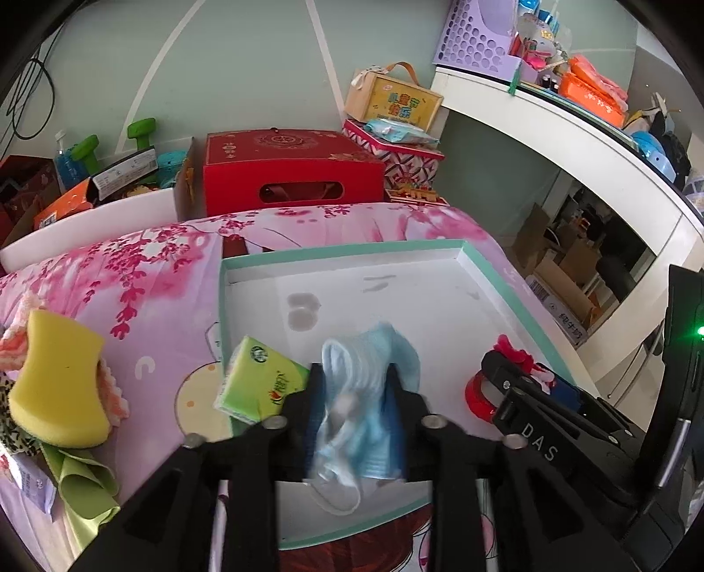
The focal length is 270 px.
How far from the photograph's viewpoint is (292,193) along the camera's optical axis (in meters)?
0.424

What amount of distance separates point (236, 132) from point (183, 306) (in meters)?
0.473

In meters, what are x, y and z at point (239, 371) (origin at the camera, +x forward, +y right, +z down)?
(0.140, -0.063, 0.039)

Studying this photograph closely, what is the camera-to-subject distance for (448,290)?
11.67 inches

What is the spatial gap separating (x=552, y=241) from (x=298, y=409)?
5.416 feet

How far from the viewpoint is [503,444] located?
2.47 inches

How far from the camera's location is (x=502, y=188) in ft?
3.489

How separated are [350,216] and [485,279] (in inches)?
7.85

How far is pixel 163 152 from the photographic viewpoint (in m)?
0.440

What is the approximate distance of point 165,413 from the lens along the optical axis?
15.2 centimetres

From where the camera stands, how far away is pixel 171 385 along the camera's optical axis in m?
0.169

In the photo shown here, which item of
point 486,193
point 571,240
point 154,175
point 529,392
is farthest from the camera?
point 571,240

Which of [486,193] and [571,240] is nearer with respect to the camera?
[486,193]

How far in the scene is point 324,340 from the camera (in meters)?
0.225

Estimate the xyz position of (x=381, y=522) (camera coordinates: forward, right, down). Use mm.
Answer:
(114, 17, 123)

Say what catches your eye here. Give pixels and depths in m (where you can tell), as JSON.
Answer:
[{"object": "white desk", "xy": [549, 128], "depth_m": 0.319}, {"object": "pink cloth", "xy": [13, 343]}, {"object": "green cloth", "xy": [83, 489]}, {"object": "light blue face mask", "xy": [364, 365], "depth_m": 0.103}, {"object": "red box", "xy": [290, 172], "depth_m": 0.404}, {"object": "green tissue pack", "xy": [263, 378], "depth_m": 0.147}]

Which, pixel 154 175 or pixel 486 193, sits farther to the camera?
pixel 486 193

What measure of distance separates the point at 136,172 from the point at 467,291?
537 mm
